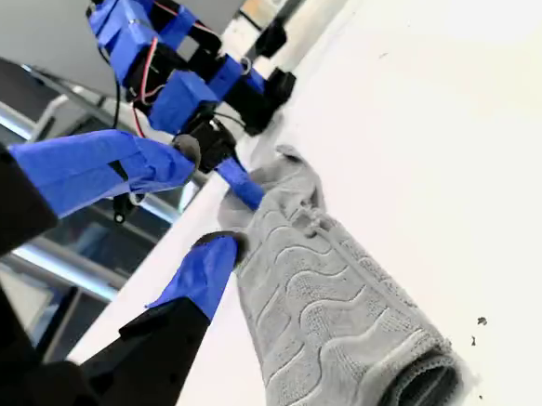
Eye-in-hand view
In the real scene, the spot at pixel (x=63, y=30) and the spot at pixel (x=376, y=208) are separated by 49.1 centimeters, point to point.
The spot at pixel (x=63, y=30) is at a depth of 54.3 centimeters.
From the look of it, the spot at pixel (x=46, y=45) is 54.9 centimeters from the camera.
Straight-line distance, the spot at pixel (x=429, y=255) to the spot at pixel (x=479, y=72): 12.7 centimeters.
The scene depth at the spot at pixel (x=480, y=356) is 16.4 centimeters.
